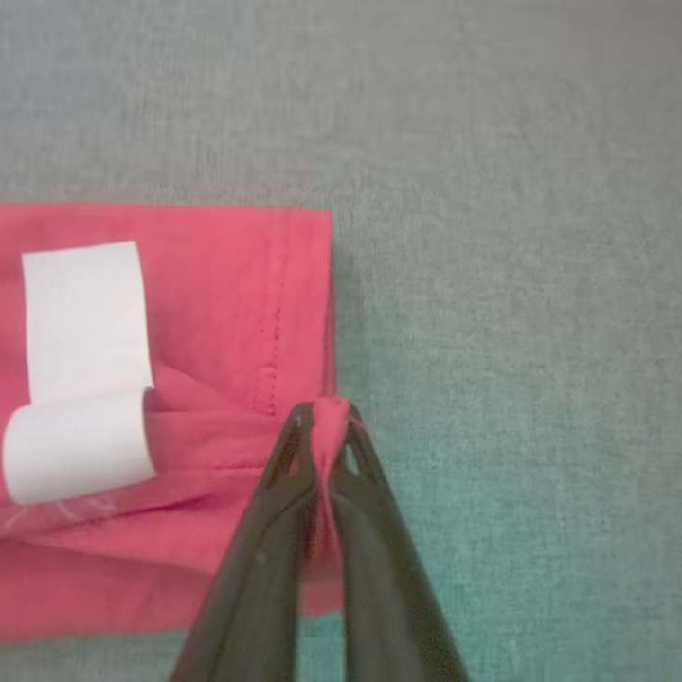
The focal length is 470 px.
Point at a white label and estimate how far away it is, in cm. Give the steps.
Location: (84, 321)
Edge pixels: (27, 373), (151, 371)
Size in pixels = √((151 − 27)² + (373 − 371)²) = 124 px
Actual size ≈ 2.6 cm
Depth = focal length × actual size / size in pixels = 470 × 2.6 / 124 = 9.9 cm
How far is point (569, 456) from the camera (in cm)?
13.4
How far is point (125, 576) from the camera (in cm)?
10.6
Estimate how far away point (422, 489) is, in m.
0.13
